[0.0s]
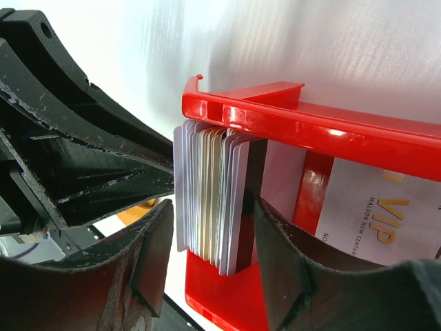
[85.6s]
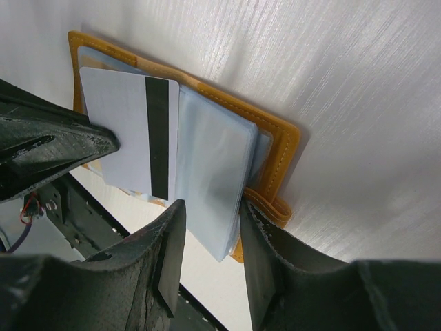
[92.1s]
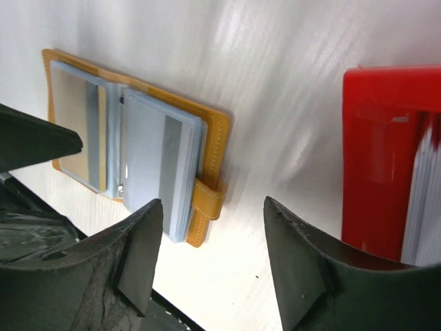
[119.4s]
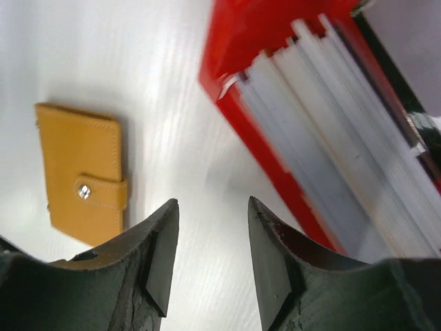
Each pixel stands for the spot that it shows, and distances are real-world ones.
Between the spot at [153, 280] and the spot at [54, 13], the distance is 19.0 cm.
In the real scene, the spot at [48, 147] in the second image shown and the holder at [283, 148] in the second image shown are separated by 13.6 cm, point to point.
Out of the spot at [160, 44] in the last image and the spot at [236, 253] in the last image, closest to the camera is the spot at [160, 44] in the last image.
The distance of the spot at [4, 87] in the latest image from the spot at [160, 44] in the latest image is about 15.5 cm.
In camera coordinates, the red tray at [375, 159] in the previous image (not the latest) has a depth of 9.2 cm.
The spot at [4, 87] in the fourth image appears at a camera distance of 21.9 cm.
